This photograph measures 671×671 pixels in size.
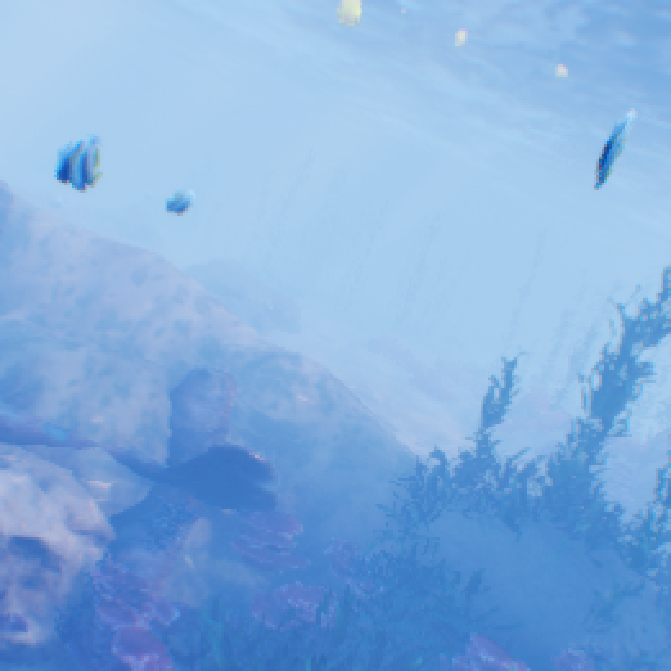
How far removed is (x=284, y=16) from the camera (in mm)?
40195

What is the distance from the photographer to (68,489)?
42.9 feet

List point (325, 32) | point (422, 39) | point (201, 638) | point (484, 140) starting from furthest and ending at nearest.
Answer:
point (484, 140)
point (325, 32)
point (422, 39)
point (201, 638)

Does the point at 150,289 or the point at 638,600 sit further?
the point at 150,289

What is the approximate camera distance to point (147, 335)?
63.2ft

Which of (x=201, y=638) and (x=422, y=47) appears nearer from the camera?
(x=201, y=638)

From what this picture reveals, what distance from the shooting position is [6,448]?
13719 millimetres

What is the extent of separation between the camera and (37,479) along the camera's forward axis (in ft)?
42.7

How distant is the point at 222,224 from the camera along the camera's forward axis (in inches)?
3223

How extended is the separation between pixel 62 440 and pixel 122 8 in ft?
183

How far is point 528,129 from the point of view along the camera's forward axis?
4290 centimetres

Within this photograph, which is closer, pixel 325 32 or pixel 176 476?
pixel 176 476

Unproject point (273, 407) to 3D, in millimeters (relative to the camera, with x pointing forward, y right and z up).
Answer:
(17561, -1282, -1643)

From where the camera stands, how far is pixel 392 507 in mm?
15622

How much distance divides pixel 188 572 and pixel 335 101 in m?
56.5

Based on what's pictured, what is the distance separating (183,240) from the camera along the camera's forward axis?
57.4 m

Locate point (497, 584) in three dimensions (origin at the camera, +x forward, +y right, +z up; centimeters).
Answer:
(1381, 285, -442)

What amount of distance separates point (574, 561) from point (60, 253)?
13829 mm

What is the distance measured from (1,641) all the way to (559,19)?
2080 centimetres

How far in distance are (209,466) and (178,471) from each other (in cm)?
64

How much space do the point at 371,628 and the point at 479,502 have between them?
10.4 feet

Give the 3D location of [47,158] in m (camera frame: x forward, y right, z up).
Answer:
(80.05, -26.09, 15.39)

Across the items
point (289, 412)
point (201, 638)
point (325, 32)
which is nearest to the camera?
point (201, 638)
